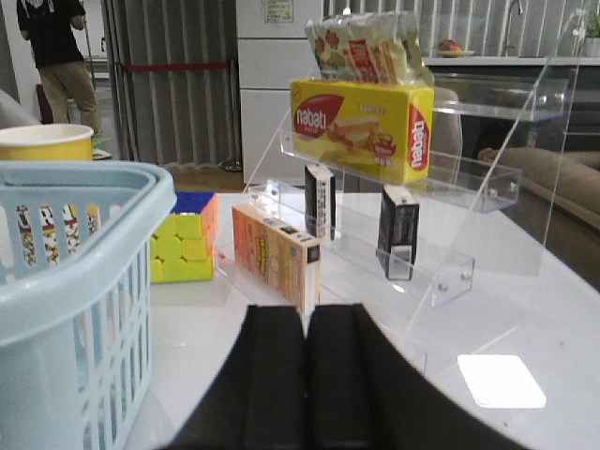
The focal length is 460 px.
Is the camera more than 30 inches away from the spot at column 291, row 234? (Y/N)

N.

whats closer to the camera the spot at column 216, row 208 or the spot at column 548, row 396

The spot at column 548, row 396.

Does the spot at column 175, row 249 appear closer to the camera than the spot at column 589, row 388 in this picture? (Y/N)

N.

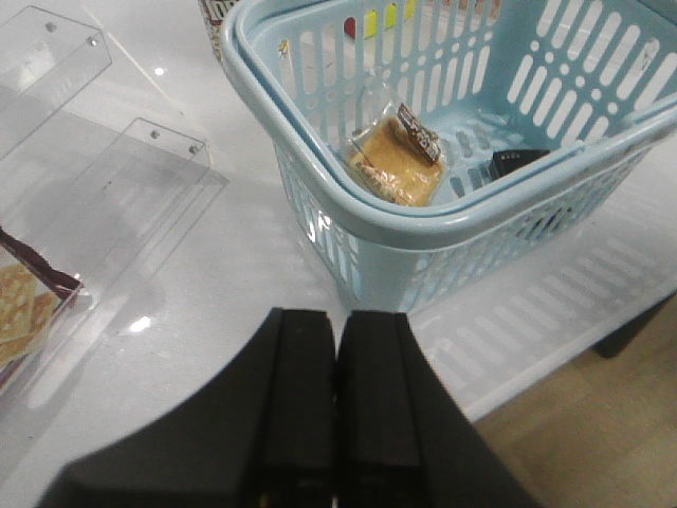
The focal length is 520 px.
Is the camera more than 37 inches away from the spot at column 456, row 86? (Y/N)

N.

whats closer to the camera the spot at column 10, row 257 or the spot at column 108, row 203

The spot at column 10, row 257.

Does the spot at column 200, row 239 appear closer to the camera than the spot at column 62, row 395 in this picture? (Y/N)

N.

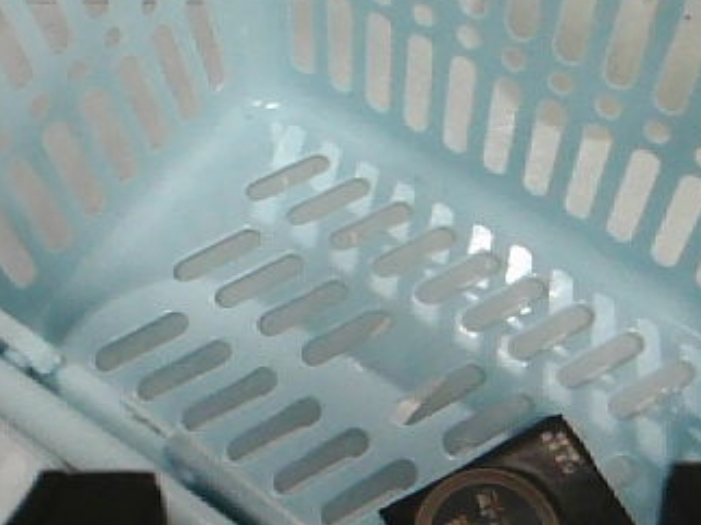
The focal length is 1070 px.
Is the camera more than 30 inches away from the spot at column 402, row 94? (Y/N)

N.

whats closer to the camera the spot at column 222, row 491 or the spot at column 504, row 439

The spot at column 222, row 491.

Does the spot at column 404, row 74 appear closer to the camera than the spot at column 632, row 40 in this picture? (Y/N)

N.

